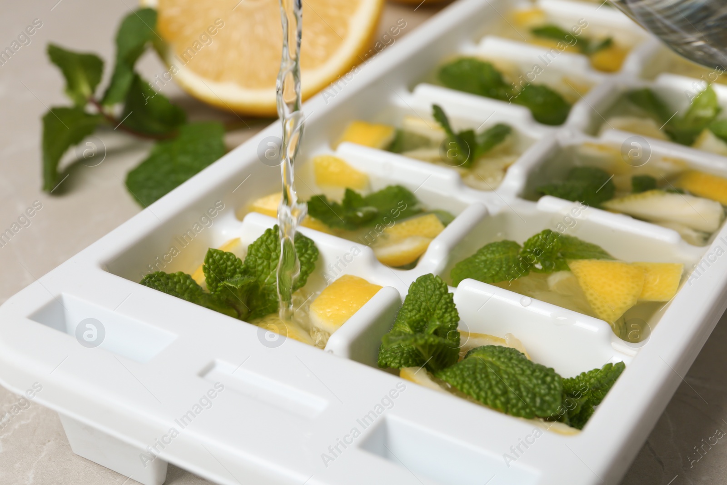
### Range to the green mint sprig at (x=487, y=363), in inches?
Approx. 8.6 in

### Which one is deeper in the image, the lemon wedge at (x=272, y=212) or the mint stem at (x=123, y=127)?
The mint stem

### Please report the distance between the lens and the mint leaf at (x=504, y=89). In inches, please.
Approx. 12.6 in

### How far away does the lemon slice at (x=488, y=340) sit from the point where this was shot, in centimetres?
Approx. 23.3 cm

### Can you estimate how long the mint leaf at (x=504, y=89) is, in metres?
Approx. 0.036 m

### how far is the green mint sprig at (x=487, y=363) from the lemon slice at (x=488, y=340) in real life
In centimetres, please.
Approx. 1.5 cm

